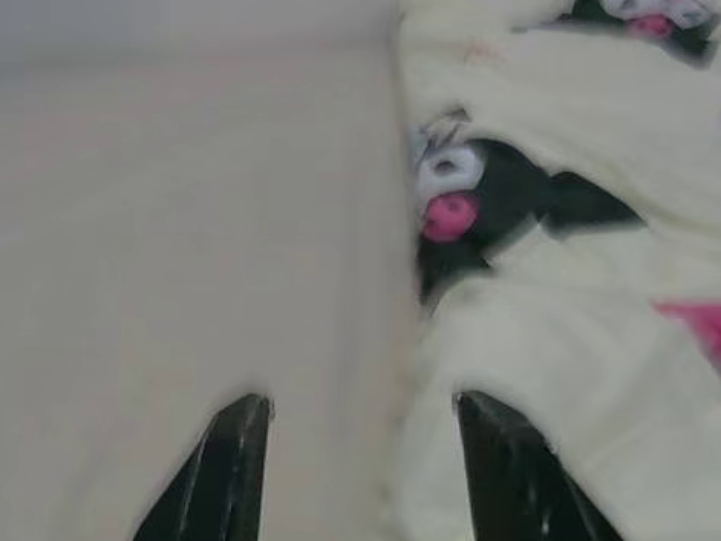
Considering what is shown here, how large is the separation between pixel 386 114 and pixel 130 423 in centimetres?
47.8

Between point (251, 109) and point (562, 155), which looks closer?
point (562, 155)

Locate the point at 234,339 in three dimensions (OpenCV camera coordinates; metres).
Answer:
(-0.090, 0.050, 0.447)

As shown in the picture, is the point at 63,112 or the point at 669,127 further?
the point at 63,112

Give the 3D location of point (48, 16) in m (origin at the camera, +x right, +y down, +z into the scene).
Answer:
(-0.448, -0.364, 0.885)

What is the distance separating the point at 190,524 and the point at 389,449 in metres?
0.305

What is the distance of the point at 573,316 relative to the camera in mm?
340

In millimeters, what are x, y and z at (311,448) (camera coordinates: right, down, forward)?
(-29, 106, 371)

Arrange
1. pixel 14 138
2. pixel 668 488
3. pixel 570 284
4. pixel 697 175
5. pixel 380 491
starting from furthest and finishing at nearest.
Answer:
1. pixel 14 138
2. pixel 697 175
3. pixel 570 284
4. pixel 380 491
5. pixel 668 488

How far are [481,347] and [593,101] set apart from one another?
361 millimetres

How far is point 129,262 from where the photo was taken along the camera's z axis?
531 mm

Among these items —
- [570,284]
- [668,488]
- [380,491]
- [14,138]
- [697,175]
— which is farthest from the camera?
[14,138]

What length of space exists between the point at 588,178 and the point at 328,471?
0.954 ft

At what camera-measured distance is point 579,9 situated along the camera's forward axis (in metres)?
0.781

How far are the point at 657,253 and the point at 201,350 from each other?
311 millimetres

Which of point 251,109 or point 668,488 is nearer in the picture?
point 668,488

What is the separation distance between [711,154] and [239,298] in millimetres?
385

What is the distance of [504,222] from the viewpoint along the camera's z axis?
1.461 ft

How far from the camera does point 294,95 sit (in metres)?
0.795

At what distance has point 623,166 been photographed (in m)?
0.498

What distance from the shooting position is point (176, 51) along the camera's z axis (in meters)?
0.918

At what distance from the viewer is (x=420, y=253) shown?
0.476 metres

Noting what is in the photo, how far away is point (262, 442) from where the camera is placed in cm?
9.9
